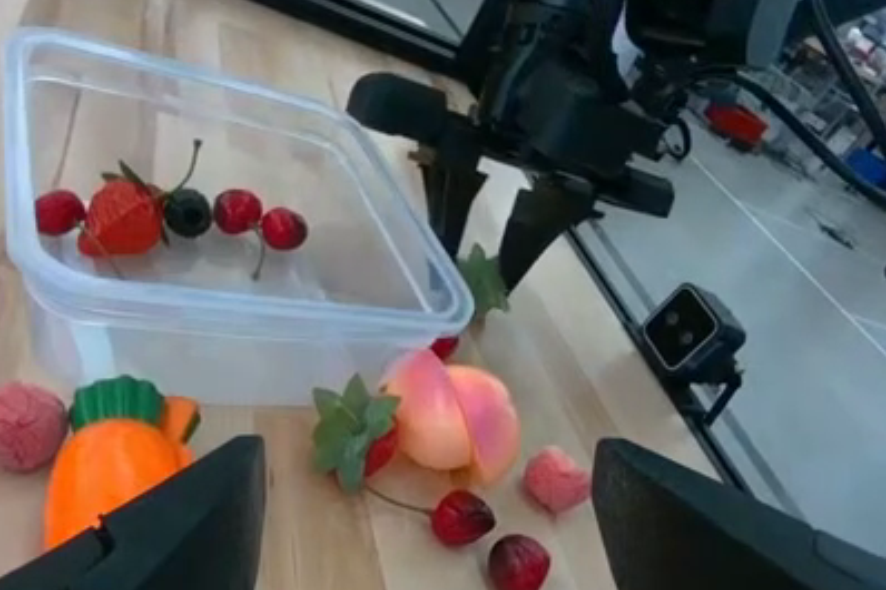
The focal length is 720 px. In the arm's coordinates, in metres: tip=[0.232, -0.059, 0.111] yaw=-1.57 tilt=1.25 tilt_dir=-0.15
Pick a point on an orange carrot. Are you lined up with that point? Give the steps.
Orange carrot: at (112, 457)
Going straight down, the gripper lands: below the image
Error right in the image ≈ -0.046 m
Error up in the image ≈ 0.061 m
Image right, in the arm's axes = (cos(yaw), sin(yaw)) = (cos(-1.57), sin(-1.57)) = (0.001, -1.000)
Image up, in the arm's axes = (-sin(yaw), cos(yaw)) = (1.000, 0.001)
Move = error right * image right + error up * image up = -0.046 * (0.001, -1.000) + 0.061 * (1.000, 0.001) = (0.061, 0.046) m
Target = tip + move = (0.232, -0.059) + (0.061, 0.046) = (0.293, -0.013) m
Length of the move = sqrt(0.061^2 + 0.046^2) = 0.076 m
Lined up (within 0.02 m)? 0.076 >= 0.02, so no
